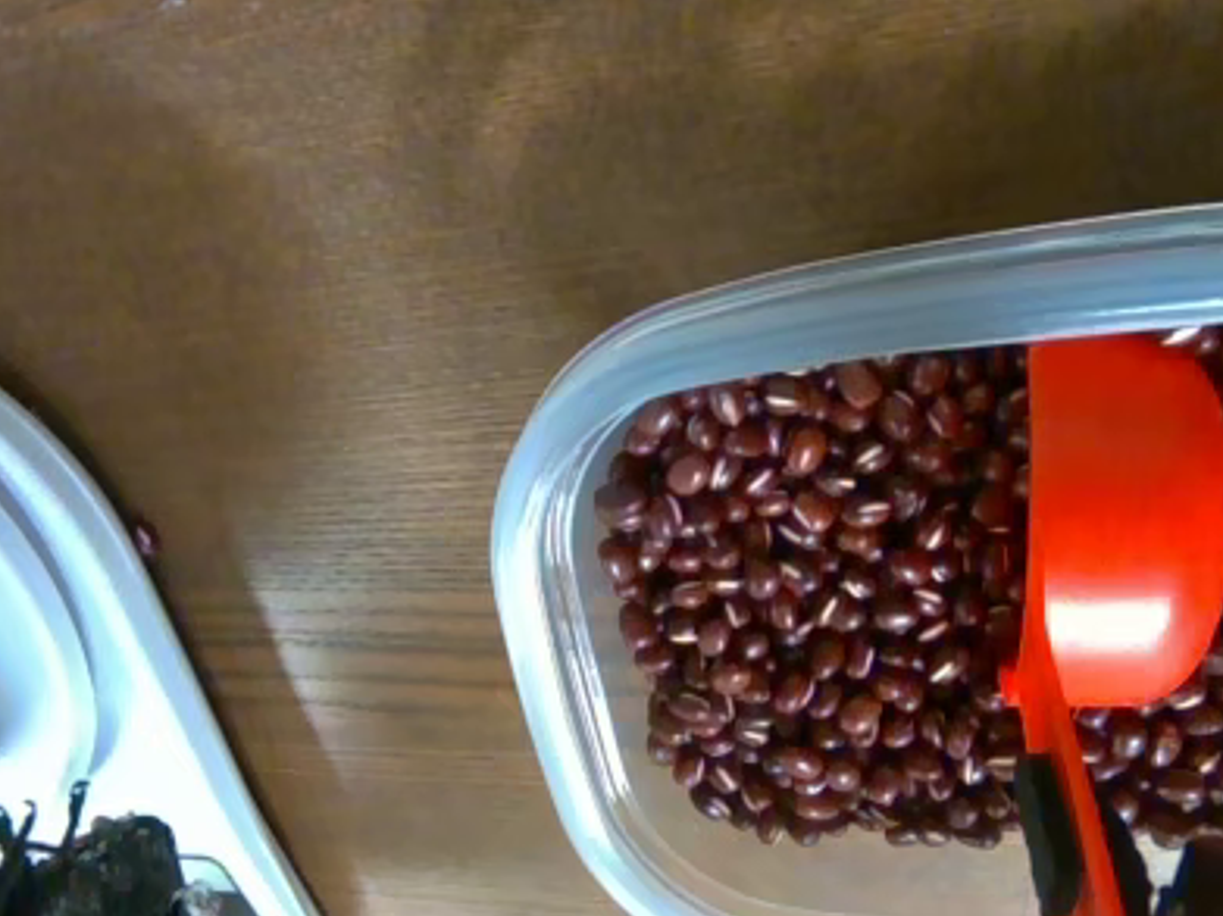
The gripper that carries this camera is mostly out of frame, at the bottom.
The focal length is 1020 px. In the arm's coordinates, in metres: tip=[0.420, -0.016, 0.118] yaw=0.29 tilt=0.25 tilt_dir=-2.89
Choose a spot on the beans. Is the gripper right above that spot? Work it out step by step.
Beans: at (786, 601)
Where the gripper would land: (806, 542)
Error right in the image: about -0.003 m
Error up in the image: about -0.011 m
Image right, in the arm's axes = (cos(yaw), sin(yaw)) = (cos(0.29), sin(0.29)) = (0.958, 0.286)
Image up, in the arm's axes = (-sin(yaw), cos(yaw)) = (-0.286, 0.958)
Move = error right * image right + error up * image up = -0.003 * (0.958, 0.286) + (-0.011) * (-0.286, 0.958) = (0.000, -0.011) m
Goal = tip + move = (0.420, -0.016) + (0.000, -0.011) = (0.420, -0.027) m
Length of the move = sqrt(0.000^2 + (-0.011)^2) = 0.011 m
Lined up (within 0.02 m)? 0.011 < 0.02, so yes
